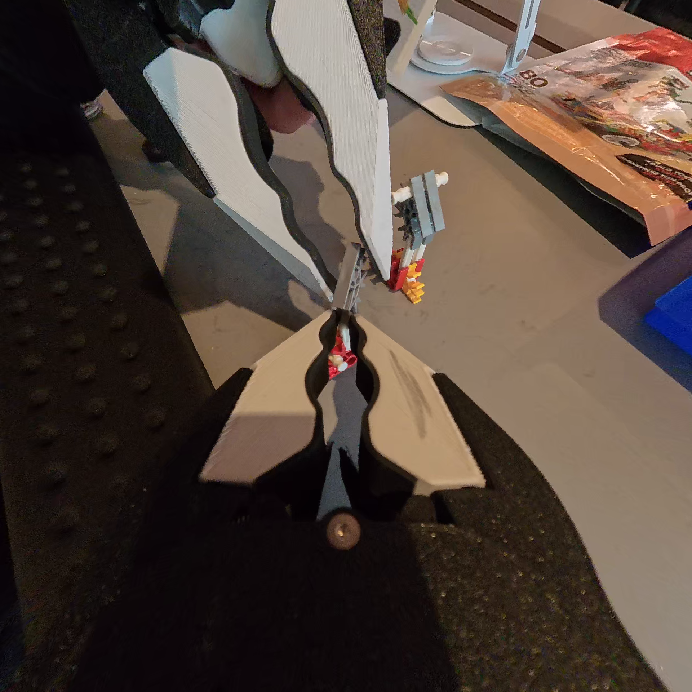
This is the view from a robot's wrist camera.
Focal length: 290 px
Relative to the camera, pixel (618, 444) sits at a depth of 16.0 centimetres.
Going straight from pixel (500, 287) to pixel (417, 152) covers 15.7 centimetres.
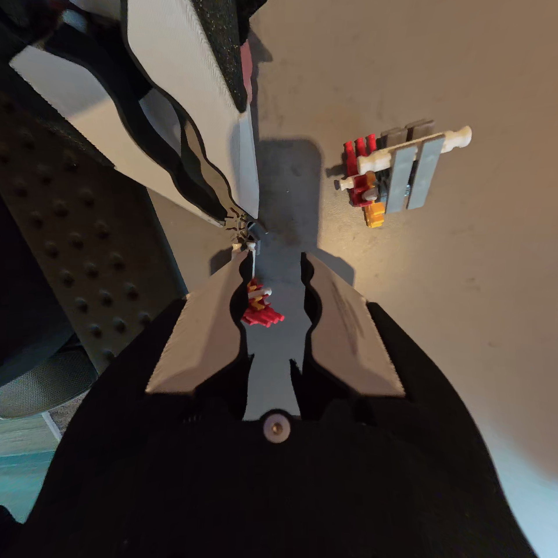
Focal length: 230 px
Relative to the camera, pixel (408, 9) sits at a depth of 11.9 centimetres.
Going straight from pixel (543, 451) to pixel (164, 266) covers 30.1 centimetres.
